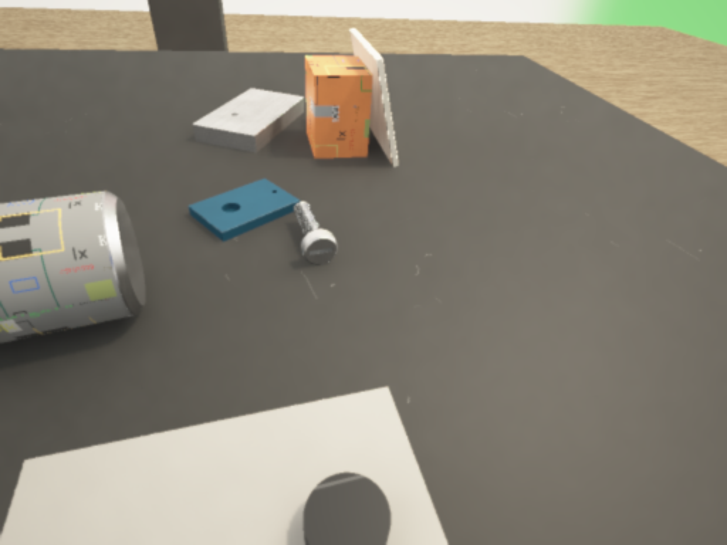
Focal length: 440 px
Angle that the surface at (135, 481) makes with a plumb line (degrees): 90
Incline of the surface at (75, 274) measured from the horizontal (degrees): 66
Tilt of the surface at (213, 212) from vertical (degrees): 90
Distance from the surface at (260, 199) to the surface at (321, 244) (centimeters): 8.3
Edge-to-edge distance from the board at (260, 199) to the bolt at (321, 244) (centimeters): 1.3
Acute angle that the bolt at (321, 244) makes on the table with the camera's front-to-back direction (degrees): 23
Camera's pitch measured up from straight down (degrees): 50
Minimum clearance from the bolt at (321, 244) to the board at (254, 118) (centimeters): 12.5
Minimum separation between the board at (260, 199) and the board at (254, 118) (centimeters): 6.6
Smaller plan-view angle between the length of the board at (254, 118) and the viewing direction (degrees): 13
